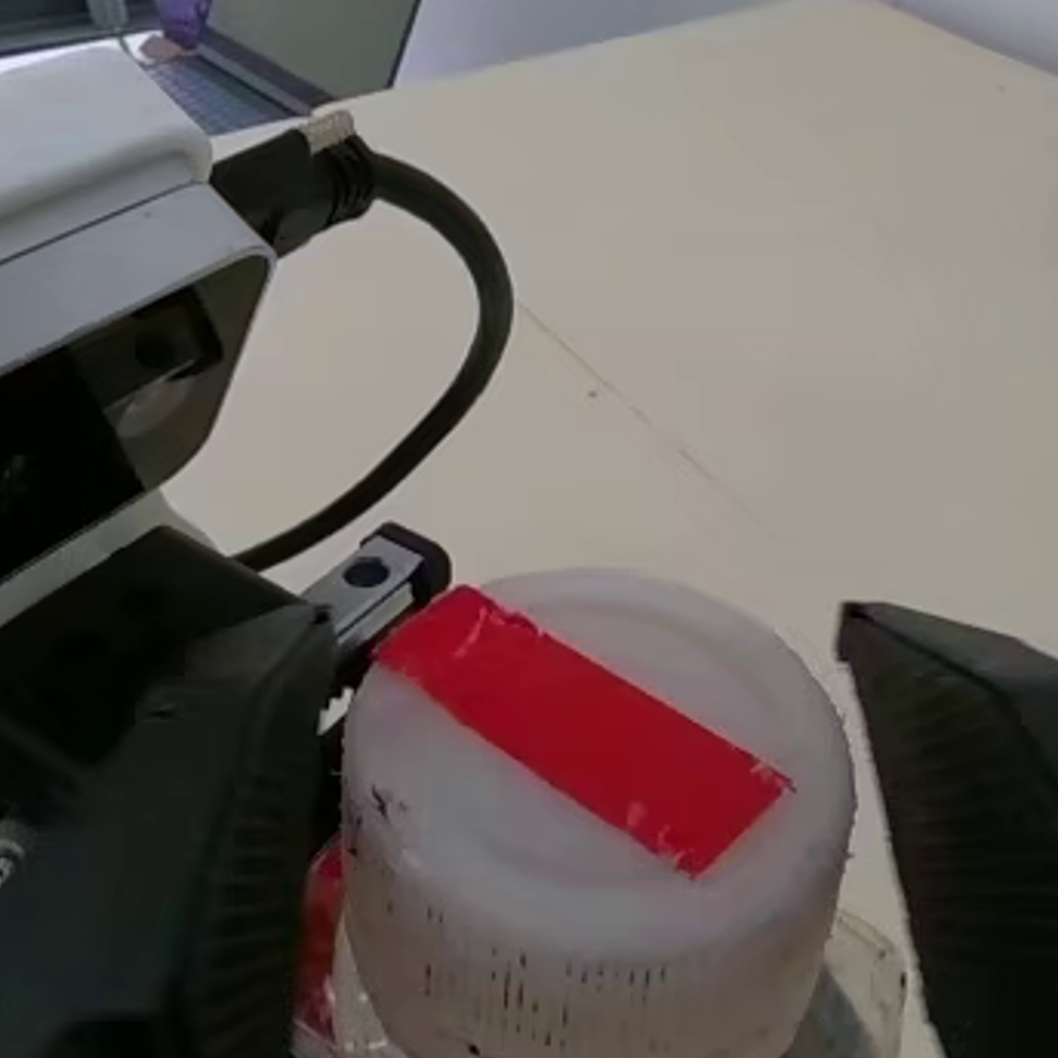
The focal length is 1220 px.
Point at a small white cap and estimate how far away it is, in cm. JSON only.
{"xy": [579, 988], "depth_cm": 8.4}
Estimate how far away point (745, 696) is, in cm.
9.4
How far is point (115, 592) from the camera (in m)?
0.154
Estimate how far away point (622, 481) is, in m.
0.418
